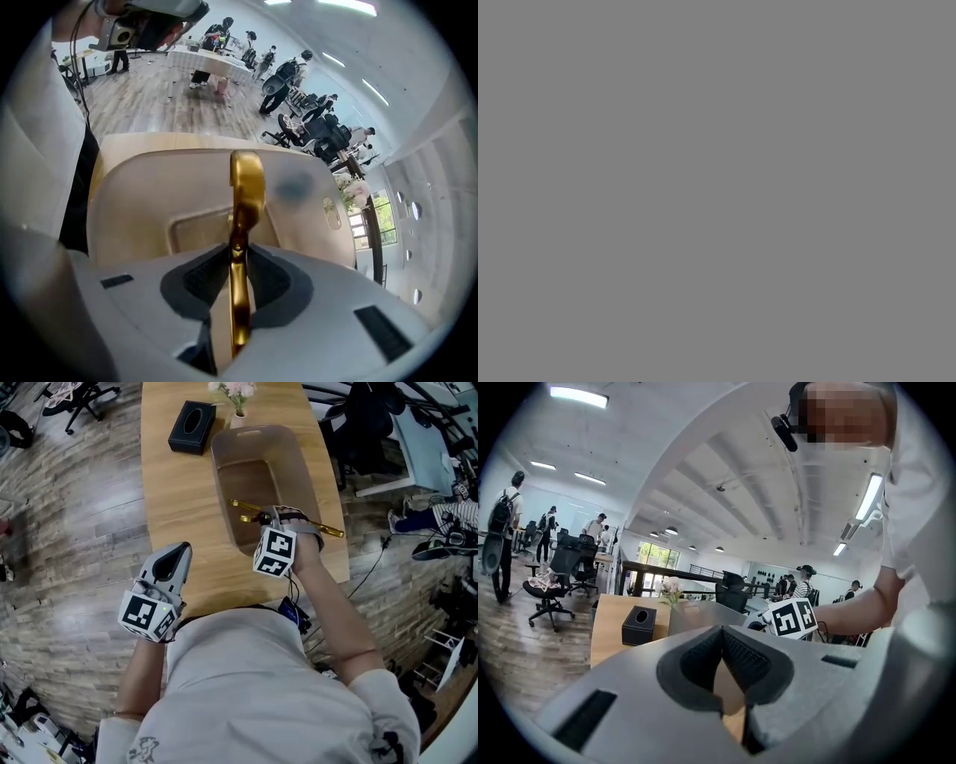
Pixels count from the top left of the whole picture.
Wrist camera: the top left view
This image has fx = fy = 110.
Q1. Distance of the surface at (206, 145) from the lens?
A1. about 38.5 centimeters

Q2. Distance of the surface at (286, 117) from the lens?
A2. about 157.8 centimeters

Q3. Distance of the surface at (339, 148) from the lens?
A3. about 161.7 centimeters

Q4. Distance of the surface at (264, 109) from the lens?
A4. about 231.0 centimeters

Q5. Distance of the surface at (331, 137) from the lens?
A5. about 162.4 centimeters

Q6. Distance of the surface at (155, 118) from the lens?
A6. about 113.2 centimeters

